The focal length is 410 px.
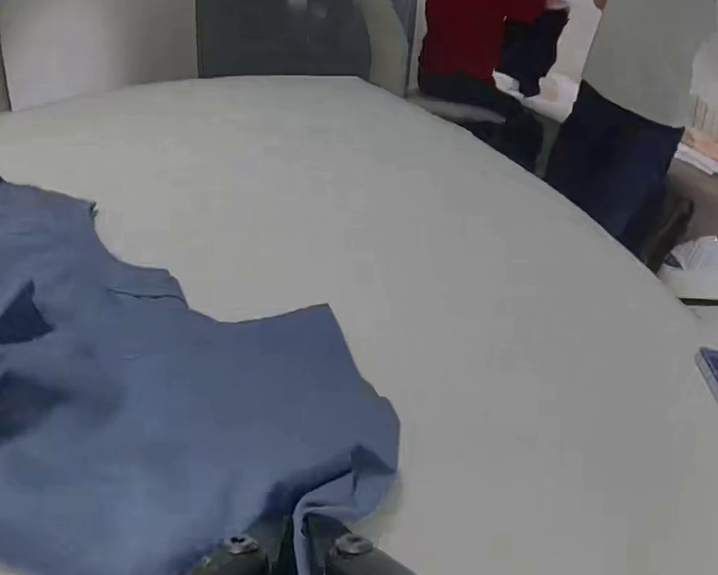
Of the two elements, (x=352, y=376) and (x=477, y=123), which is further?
(x=477, y=123)

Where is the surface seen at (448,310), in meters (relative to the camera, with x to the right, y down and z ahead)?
(0.052, 0.012, 0.232)

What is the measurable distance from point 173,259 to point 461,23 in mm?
1604

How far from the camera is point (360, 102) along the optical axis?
0.772 metres

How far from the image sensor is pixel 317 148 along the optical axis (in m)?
0.450

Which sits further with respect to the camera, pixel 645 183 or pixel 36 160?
pixel 645 183

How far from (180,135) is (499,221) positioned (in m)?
0.399

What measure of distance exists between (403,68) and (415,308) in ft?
4.344

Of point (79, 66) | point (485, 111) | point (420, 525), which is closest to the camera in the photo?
point (420, 525)

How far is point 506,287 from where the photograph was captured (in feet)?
0.860

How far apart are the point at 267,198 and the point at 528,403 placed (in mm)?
239

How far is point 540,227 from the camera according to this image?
35.5 centimetres

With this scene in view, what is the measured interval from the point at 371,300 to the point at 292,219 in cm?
10.1

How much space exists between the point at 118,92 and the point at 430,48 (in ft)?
3.756

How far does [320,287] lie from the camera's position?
0.228m

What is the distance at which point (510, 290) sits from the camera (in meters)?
0.260

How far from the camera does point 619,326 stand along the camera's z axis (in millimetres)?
258

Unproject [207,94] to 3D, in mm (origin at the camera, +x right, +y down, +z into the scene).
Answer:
(-311, -431, 791)

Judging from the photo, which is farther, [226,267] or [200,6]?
[200,6]

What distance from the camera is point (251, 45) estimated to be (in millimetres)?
2333

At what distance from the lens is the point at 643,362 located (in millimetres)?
234

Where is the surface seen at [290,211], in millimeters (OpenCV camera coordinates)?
(-50, -58, 302)

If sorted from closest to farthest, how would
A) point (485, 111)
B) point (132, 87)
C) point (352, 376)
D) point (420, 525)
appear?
point (420, 525) < point (352, 376) < point (132, 87) < point (485, 111)
